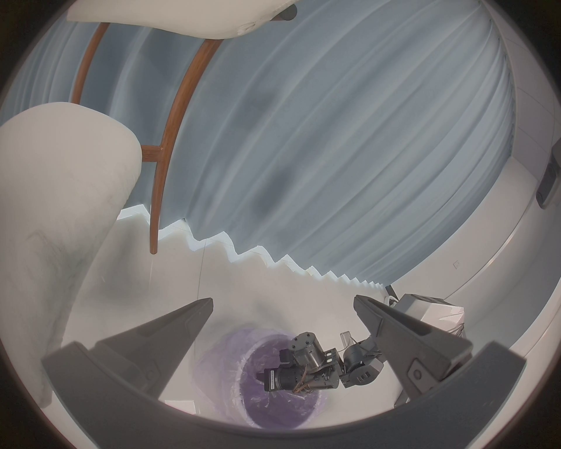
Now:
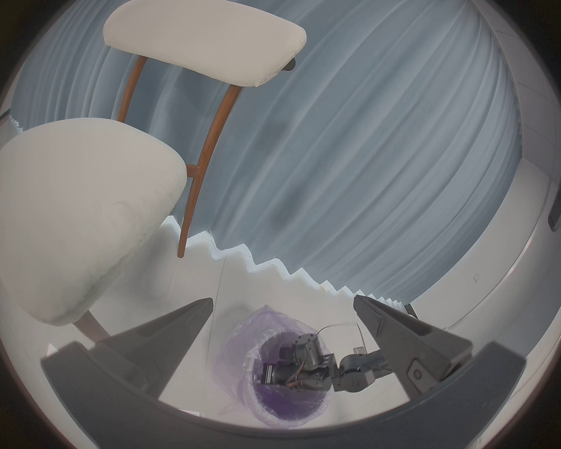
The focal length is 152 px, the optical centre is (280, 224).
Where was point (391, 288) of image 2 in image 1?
[375, 272]
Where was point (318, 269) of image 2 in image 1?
[303, 255]
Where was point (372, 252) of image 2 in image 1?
[359, 238]
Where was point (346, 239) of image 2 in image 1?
[333, 225]
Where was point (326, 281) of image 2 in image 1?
[311, 267]
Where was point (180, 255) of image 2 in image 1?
[152, 251]
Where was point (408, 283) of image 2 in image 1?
[391, 267]
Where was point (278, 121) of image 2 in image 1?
[263, 91]
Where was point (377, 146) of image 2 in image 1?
[374, 128]
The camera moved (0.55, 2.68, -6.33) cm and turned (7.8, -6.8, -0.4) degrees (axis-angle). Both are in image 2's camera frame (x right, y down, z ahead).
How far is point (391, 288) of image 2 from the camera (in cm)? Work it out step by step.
Same point in image 1: (375, 272)
Lens distortion: too large to triangulate
Depth ≈ 108.9 cm
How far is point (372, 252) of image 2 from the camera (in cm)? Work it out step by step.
Same point in image 1: (359, 238)
Lens distortion: too large to triangulate
Depth ≈ 79.7 cm
